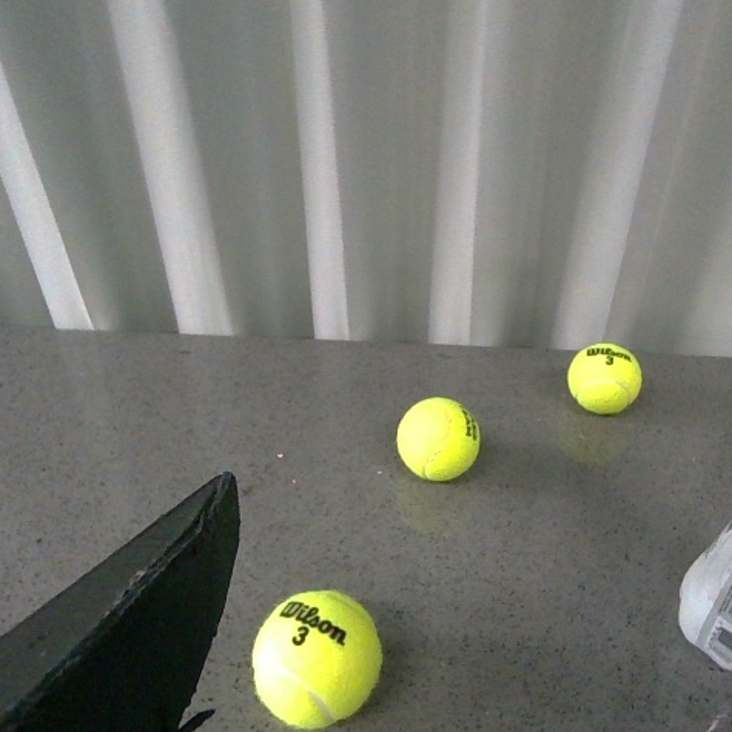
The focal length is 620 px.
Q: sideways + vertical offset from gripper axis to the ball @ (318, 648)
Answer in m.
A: 0.065 m to the left; 0.206 m down
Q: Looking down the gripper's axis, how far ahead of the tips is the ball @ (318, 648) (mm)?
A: about 121 mm
